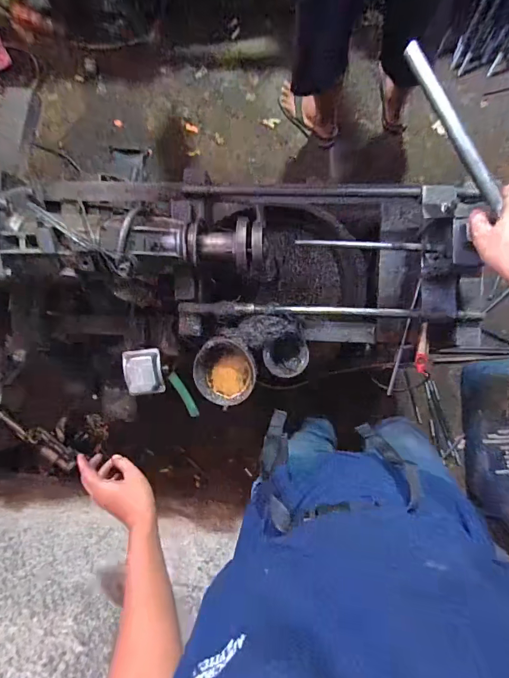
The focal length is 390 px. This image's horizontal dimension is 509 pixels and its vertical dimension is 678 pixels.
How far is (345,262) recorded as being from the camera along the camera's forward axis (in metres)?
1.184

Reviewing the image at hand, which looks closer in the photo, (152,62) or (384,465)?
(384,465)

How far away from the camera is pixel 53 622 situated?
788 mm

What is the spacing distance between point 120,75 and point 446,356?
4.872 feet

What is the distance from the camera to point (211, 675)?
0.240 metres

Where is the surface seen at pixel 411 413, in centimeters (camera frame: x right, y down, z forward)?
(55.6, 26.3, 134.5)

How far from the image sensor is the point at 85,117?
136.7 cm

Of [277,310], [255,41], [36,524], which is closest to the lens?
[277,310]

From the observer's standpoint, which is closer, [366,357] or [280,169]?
[366,357]

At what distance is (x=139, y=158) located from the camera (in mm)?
1200

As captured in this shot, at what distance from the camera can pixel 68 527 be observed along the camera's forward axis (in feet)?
3.923

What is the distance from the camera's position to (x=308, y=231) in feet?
3.705

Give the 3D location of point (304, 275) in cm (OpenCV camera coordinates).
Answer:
(16.0, -19.9, 122.4)

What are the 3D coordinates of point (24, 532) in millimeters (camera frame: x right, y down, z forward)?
(-650, 549, 1089)

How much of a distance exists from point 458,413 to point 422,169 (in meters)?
0.861

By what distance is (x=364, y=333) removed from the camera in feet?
2.429

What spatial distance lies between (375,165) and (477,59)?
439 millimetres

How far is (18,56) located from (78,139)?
0.369m

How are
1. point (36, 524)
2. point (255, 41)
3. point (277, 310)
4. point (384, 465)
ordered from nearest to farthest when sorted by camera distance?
point (384, 465) → point (277, 310) → point (36, 524) → point (255, 41)

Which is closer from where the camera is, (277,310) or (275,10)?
(277,310)

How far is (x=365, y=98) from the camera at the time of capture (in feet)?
4.313

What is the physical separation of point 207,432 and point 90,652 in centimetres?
74.8

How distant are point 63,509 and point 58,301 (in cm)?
84.2
